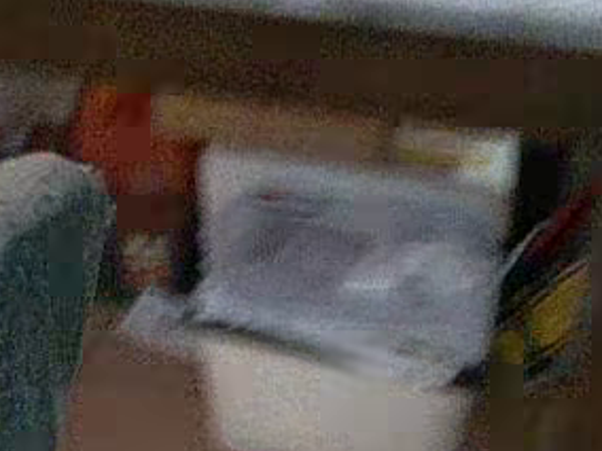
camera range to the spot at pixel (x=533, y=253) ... 44.6in
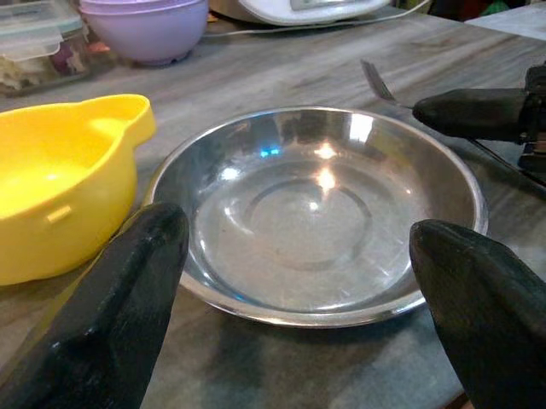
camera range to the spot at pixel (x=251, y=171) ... 8.6in
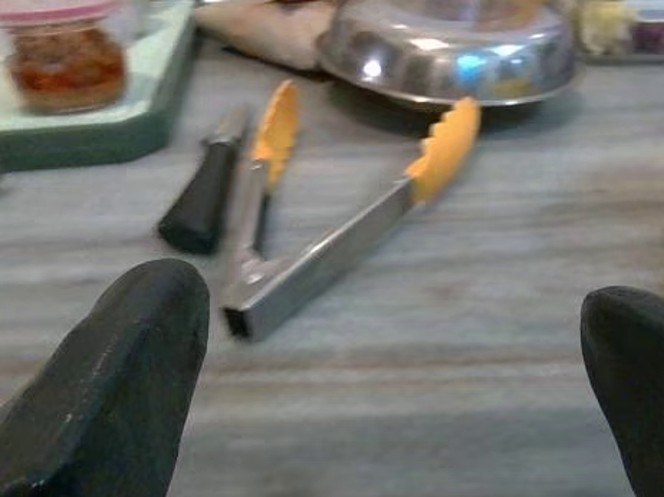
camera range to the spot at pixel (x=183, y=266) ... 3.8in
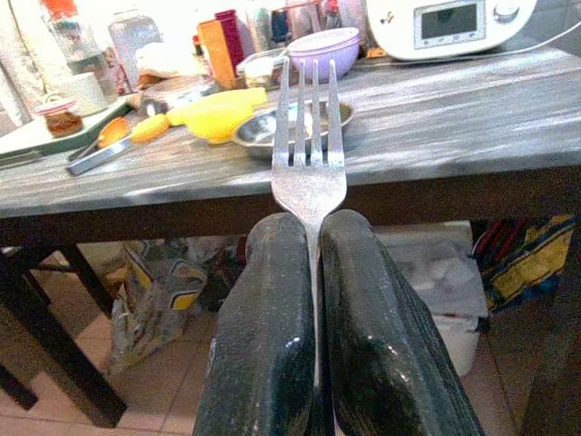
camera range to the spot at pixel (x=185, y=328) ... 49.4in
